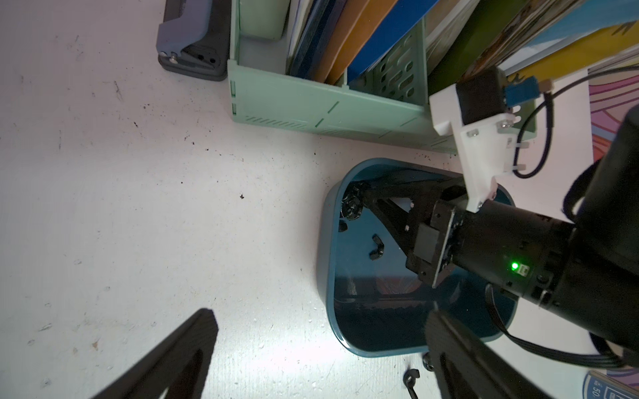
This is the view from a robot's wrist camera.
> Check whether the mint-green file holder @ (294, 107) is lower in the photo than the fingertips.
No
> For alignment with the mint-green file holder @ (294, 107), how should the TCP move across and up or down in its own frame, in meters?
Left 0.023 meters; up 0.065 meters
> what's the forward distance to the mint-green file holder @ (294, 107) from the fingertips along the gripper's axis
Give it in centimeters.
Around 13.9 centimeters
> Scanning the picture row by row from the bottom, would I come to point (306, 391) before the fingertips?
Yes
